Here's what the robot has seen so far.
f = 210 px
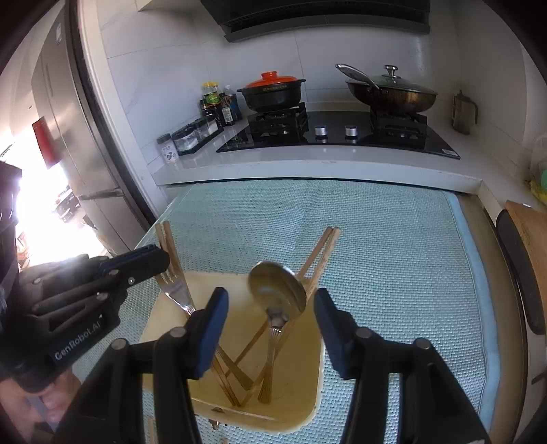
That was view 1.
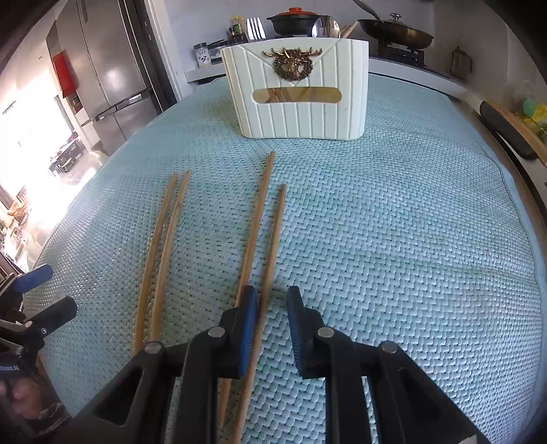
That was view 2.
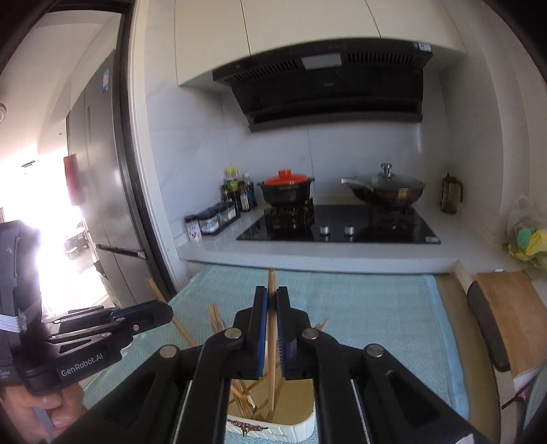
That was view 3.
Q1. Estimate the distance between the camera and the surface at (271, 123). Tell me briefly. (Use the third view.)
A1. Around 93.3cm.

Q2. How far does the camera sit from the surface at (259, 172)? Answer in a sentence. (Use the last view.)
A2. It's 115.0cm away.

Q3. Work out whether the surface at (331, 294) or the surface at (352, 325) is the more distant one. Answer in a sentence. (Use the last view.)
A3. The more distant is the surface at (331, 294).

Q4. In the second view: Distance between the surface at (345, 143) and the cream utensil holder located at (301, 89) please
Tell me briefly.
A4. Around 8.2cm, point to point.

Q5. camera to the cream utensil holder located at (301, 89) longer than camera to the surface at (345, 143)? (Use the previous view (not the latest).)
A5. no

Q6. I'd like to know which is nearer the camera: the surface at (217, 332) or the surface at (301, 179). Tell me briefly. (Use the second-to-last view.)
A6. the surface at (217, 332)

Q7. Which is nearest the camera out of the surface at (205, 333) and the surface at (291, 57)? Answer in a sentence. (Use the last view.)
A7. The surface at (205, 333) is nearer the lens.

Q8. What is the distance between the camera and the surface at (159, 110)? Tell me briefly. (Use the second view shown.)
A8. Roughly 71.8cm.

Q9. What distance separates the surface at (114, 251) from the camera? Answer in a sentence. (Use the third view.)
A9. I'd estimate 99.3cm.

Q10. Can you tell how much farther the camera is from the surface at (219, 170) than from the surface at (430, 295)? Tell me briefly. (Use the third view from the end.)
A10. About 32.0cm.

